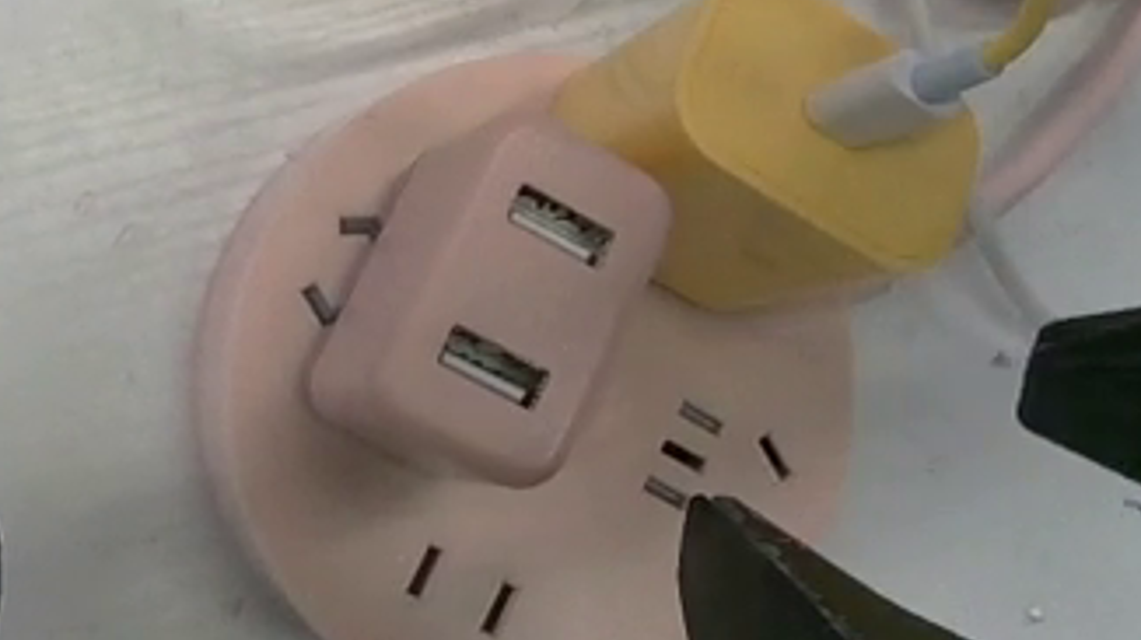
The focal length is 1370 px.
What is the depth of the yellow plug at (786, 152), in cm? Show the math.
Actual size ~ 4.1 cm
Edges: (695, 4), (865, 281)
Size in pixels = sqrt((865 - 695)**2 + (281 - 4)**2) = 325 px
Distance = focal length * actual size / size in pixels = 1370 * 4.1 / 325 = 17.3 cm
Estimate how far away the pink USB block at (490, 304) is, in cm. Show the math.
Actual size ~ 4.1 cm
Edges: (413, 462), (573, 135)
Size in pixels = sqrt((573 - 413)**2 + (462 - 135)**2) = 364 px
Distance = focal length * actual size / size in pixels = 1370 * 4.1 / 364 = 15.4 cm
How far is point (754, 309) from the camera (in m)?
0.199
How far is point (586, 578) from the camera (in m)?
0.201
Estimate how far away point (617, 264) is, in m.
0.155
